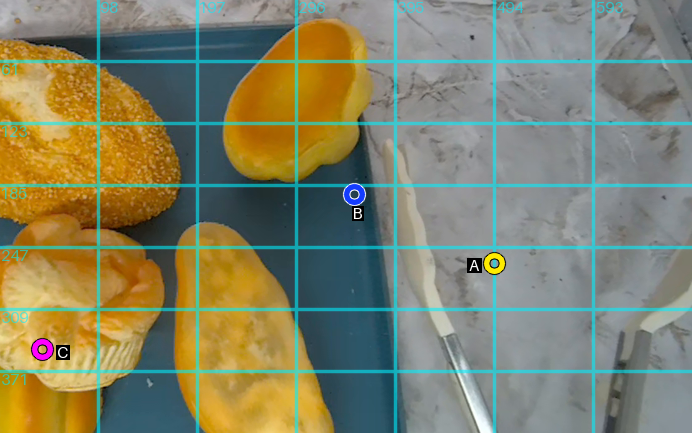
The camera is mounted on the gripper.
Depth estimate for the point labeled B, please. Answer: approx. 0.339 meters
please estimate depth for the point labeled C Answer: approx. 0.217 meters
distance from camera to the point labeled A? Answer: approx. 0.344 meters
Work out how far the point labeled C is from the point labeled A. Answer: approx. 0.243 meters
